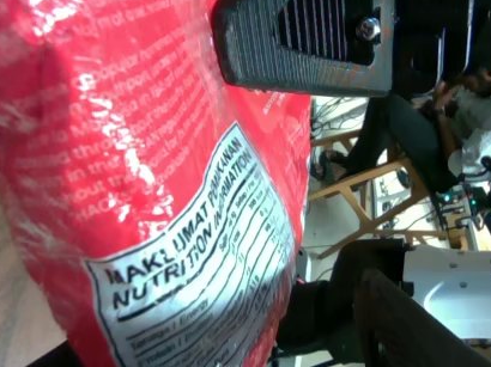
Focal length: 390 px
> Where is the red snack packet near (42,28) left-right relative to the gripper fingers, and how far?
0.9 in left.
